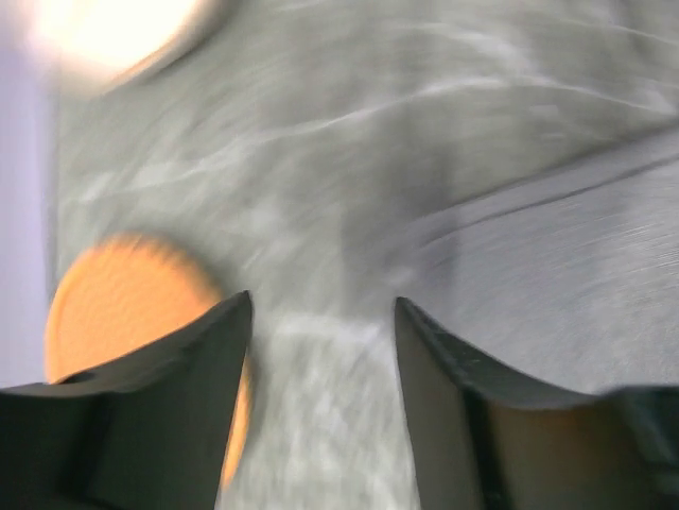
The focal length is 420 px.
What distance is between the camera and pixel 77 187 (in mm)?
297

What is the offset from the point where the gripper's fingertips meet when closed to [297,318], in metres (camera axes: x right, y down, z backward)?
(-0.017, 0.017, -0.086)

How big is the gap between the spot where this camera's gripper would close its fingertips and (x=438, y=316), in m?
0.078

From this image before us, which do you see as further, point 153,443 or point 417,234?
point 417,234

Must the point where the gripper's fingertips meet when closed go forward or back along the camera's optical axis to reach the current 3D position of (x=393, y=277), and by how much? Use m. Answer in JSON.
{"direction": "forward", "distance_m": 0.061}

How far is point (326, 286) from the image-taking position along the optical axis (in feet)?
0.742

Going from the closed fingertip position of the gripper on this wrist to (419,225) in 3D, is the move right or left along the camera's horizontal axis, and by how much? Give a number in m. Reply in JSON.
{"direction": "right", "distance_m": 0.046}

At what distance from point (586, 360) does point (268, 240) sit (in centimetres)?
16.8

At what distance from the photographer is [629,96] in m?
0.163

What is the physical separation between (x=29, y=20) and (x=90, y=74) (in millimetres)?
52

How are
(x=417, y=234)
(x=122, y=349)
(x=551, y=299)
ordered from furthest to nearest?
(x=122, y=349) → (x=417, y=234) → (x=551, y=299)

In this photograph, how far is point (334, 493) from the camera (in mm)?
238

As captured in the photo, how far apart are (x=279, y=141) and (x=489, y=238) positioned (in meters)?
0.122

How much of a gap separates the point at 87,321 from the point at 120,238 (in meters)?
0.061

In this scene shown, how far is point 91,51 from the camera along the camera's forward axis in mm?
242

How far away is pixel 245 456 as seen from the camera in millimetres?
261

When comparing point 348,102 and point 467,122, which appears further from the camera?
point 348,102

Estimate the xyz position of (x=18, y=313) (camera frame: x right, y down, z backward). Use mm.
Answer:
(-250, 44, -321)

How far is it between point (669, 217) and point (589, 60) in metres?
0.071

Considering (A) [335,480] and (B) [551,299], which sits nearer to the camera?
(B) [551,299]

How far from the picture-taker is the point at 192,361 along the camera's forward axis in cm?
9.2

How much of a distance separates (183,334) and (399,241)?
127 millimetres

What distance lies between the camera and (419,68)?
0.639ft

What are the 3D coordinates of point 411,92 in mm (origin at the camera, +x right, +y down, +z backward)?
(35, -79, -198)

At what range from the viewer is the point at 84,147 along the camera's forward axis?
0.953 ft

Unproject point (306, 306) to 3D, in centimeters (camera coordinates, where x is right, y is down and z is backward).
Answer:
(-1.8, 2.7, -23.2)

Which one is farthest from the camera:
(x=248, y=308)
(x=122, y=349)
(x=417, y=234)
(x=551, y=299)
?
(x=122, y=349)
